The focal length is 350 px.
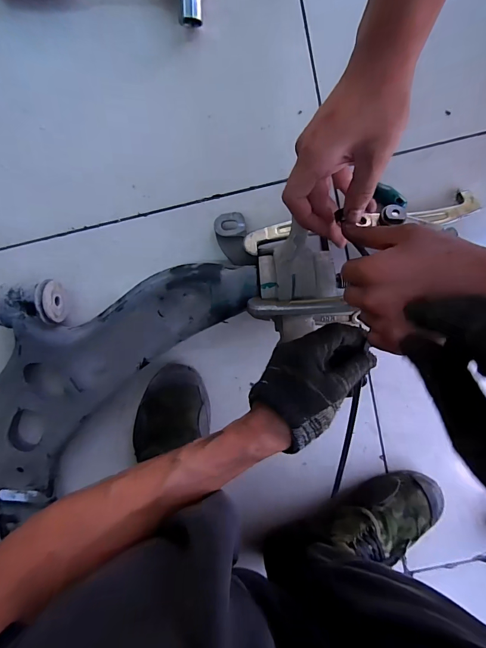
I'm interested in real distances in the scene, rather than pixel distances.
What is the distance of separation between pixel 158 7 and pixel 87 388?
472 millimetres

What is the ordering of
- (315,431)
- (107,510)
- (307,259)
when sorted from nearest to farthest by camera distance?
(107,510), (315,431), (307,259)

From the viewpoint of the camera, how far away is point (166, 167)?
0.431 metres

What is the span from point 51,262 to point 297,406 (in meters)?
0.360

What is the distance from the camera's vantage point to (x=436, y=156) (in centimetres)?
43.4

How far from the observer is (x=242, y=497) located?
53.6cm

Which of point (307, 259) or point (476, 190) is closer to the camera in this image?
point (307, 259)

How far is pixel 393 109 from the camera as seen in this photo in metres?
0.263

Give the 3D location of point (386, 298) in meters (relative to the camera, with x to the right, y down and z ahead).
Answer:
(0.106, -0.020, 0.258)

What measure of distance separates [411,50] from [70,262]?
1.387 feet

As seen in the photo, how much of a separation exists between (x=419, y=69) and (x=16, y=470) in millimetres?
732

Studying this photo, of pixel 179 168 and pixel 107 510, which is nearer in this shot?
pixel 107 510

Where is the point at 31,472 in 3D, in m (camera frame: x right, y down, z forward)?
(-0.291, 0.204, 0.496)

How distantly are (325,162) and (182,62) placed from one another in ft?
0.836

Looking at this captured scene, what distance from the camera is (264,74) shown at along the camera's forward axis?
40.5cm

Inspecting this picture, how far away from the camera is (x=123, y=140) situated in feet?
1.370

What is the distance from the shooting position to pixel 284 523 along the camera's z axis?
52.9cm

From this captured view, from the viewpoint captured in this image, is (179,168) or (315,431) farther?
(179,168)

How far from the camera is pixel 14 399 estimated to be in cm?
46.7

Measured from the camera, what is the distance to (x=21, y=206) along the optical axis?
442 millimetres

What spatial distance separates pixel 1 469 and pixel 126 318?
0.936ft

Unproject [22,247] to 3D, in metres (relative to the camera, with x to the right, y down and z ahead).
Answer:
(-0.285, -0.100, 0.448)

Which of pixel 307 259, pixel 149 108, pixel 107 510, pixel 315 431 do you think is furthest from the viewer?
pixel 149 108
